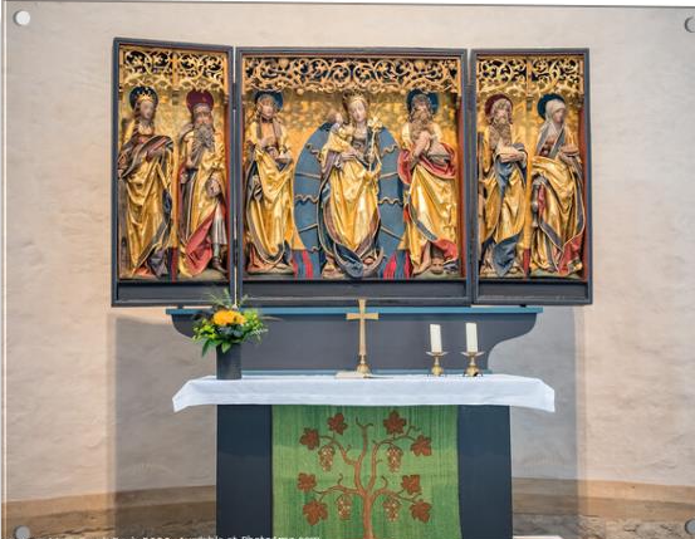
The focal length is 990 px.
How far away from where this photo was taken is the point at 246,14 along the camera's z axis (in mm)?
5943

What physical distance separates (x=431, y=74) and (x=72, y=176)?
2.32 m

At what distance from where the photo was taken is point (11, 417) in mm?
5796

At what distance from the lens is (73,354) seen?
6193mm

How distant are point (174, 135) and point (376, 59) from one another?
1.28 m

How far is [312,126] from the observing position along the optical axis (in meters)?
6.08

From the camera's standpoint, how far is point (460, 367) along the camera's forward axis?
6.01m

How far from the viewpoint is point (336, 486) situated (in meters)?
5.61

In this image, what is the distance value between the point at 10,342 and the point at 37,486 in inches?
34.0

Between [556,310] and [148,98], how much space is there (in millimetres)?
2985

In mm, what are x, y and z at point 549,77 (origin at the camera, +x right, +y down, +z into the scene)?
(1203, -1143, 5903)

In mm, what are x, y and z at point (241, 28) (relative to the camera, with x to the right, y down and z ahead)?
(-635, -1451, 5998)

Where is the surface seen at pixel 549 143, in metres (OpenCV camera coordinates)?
(1.21, -0.75, 5.93)

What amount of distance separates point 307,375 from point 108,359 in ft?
4.49

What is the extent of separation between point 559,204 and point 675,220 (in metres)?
0.77

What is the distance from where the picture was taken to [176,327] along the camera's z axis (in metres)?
5.88

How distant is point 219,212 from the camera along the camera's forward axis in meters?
5.88

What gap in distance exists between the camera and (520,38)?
241 inches
